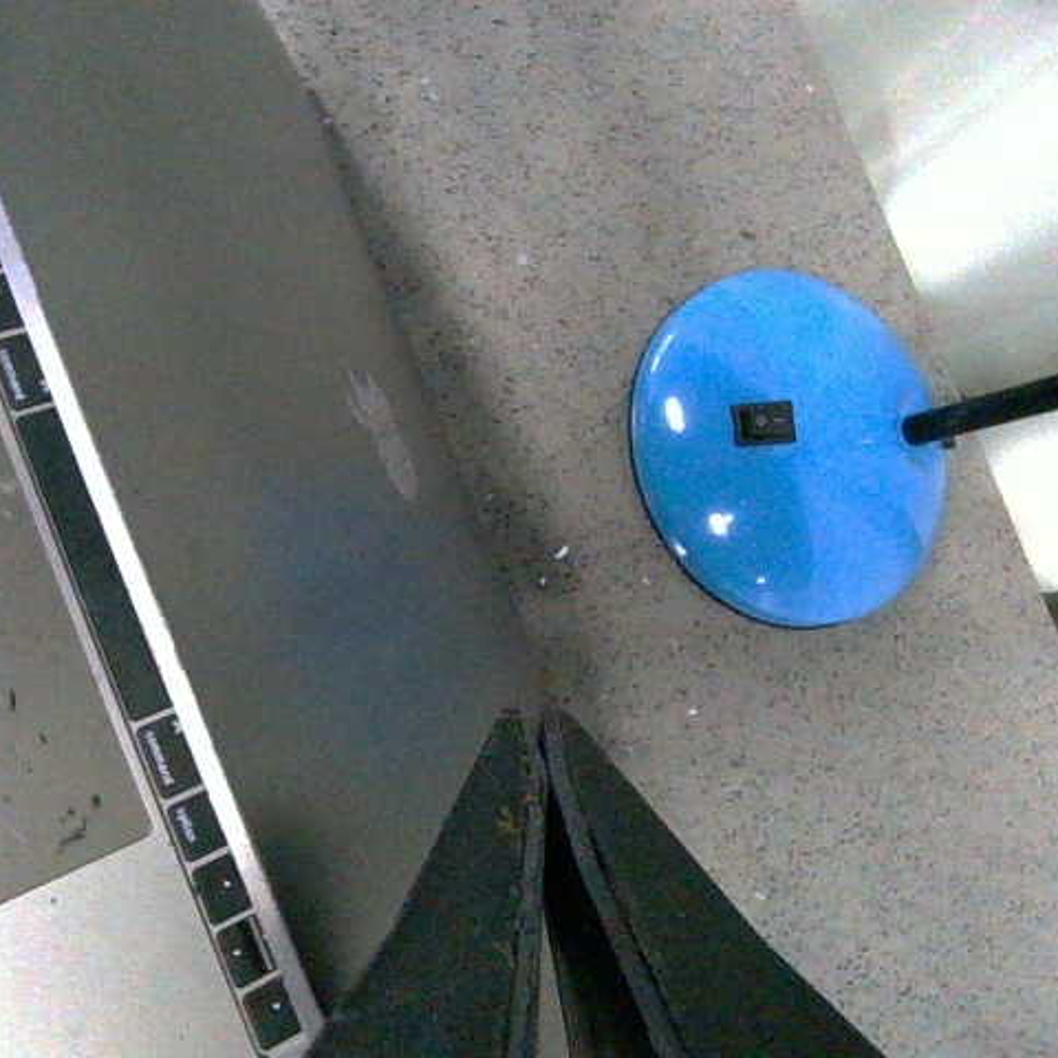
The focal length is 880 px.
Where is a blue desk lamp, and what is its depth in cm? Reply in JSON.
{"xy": [787, 430], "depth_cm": 30.0}
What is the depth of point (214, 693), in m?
0.096
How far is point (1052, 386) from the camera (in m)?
0.275
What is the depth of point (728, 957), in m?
0.064
